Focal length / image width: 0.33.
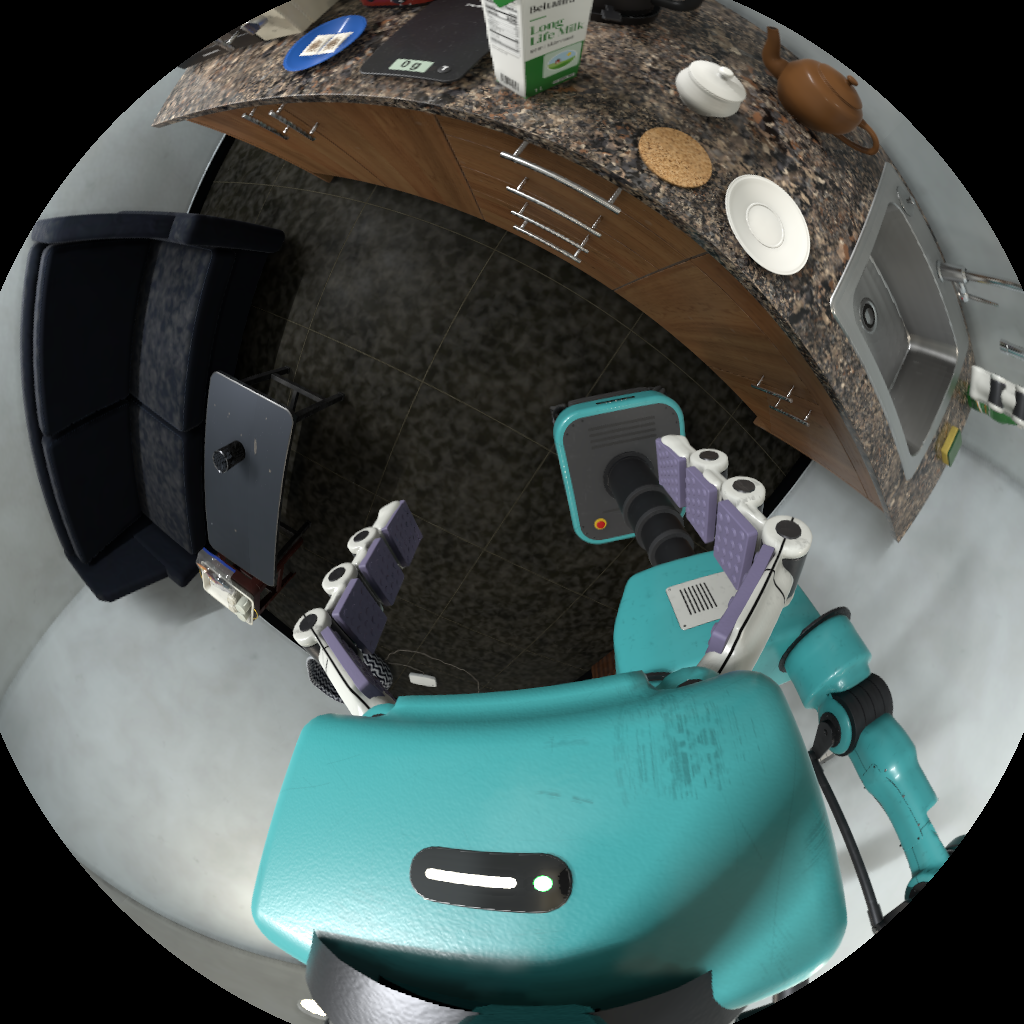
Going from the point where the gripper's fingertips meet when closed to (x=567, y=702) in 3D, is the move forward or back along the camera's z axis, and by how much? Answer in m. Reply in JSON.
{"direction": "back", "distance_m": 0.105}

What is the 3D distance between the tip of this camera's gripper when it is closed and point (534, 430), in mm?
1235

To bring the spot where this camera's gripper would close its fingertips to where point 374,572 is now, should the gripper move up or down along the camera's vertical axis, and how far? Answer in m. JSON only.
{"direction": "down", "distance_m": 0.033}

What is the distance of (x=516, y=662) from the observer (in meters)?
2.141

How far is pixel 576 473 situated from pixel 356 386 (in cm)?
98.2

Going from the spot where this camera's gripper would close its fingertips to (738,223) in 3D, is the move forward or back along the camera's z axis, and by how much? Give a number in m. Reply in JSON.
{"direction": "forward", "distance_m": 0.089}

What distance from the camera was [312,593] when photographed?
193.5 centimetres

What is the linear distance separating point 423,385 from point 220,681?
7.706 feet

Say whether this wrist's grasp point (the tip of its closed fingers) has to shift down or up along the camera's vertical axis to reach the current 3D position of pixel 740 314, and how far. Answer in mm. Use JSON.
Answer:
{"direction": "up", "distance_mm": 372}

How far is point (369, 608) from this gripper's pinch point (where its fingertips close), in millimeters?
84

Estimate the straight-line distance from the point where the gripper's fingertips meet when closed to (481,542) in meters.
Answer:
1.502

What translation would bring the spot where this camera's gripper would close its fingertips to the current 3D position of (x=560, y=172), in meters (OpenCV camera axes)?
(0.070, -0.539, 0.191)

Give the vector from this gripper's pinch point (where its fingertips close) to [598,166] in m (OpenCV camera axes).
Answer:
(0.095, -0.404, 0.090)

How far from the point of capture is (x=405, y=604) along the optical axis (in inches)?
74.87

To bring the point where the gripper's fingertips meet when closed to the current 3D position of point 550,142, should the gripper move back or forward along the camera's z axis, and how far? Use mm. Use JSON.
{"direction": "forward", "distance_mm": 75}

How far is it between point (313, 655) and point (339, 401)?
1492 millimetres

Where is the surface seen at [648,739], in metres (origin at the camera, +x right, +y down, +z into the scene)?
(0.017, 0.028, 0.032)

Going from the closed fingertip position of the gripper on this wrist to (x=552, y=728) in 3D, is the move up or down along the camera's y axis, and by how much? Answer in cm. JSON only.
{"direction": "down", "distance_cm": 3.8}

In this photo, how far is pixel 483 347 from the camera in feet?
3.858

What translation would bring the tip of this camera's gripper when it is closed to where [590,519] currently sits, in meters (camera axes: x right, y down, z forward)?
(0.291, 0.039, 1.111)
